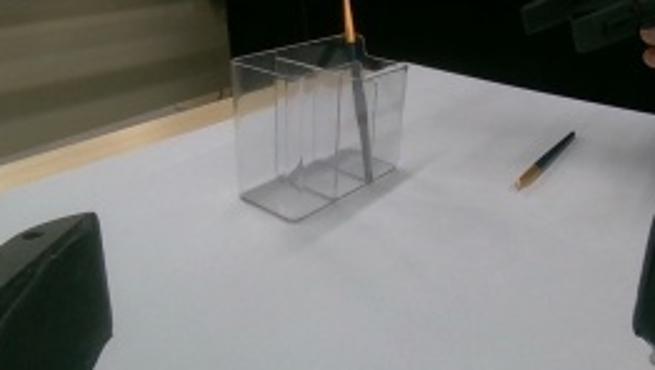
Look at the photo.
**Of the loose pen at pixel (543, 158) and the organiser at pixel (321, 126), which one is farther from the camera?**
loose pen

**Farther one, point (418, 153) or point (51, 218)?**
point (418, 153)

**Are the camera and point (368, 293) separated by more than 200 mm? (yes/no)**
Yes

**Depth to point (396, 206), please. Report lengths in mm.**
387

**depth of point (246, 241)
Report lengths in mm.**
340

